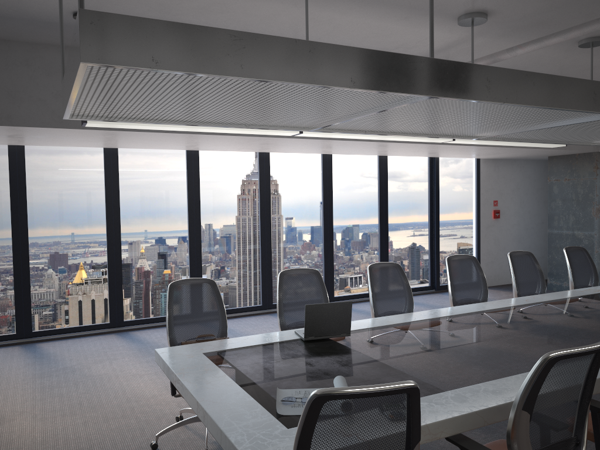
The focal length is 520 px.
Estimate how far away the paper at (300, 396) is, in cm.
268.1
